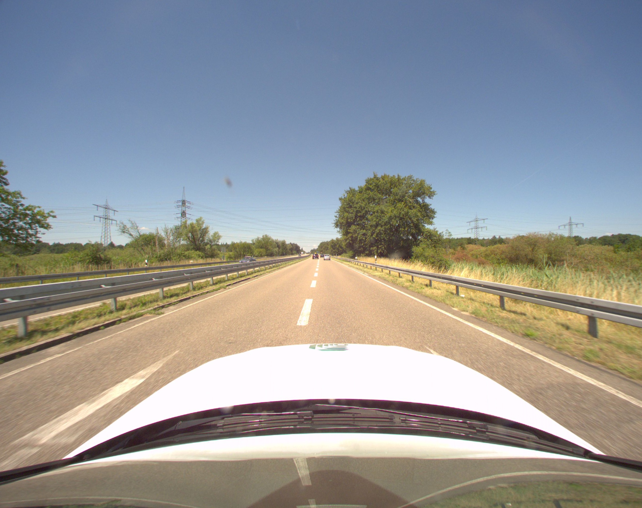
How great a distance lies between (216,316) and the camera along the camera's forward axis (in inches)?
239

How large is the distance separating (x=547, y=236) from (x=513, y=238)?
3.77m

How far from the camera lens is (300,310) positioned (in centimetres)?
652

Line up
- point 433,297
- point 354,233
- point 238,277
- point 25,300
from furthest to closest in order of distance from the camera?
point 354,233
point 238,277
point 433,297
point 25,300

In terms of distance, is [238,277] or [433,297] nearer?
[433,297]

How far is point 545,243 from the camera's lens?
32786 mm

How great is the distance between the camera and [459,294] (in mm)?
8173

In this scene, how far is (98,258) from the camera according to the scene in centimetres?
2786

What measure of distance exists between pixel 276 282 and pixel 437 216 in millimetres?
37743

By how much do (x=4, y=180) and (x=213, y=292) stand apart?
21775 millimetres

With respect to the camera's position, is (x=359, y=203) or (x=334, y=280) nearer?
(x=334, y=280)

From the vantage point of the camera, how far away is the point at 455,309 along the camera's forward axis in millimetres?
6289

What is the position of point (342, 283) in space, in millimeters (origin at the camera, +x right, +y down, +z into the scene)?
(871, 1584, 12420)

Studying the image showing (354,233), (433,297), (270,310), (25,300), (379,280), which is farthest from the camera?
(354,233)

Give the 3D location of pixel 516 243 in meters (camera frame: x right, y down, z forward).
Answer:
(27.62, -1.27, 34.67)

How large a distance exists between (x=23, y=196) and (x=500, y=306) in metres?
30.4

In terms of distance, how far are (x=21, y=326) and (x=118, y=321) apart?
1683 millimetres

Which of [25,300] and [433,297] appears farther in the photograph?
[433,297]

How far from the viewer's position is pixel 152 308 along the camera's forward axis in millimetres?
6832

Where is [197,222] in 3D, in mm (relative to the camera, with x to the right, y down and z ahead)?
(-31126, -7155, 58575)

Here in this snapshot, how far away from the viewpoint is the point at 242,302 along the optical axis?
309 inches

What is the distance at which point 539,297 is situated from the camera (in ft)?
16.2

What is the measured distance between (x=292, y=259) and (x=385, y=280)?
3370 centimetres
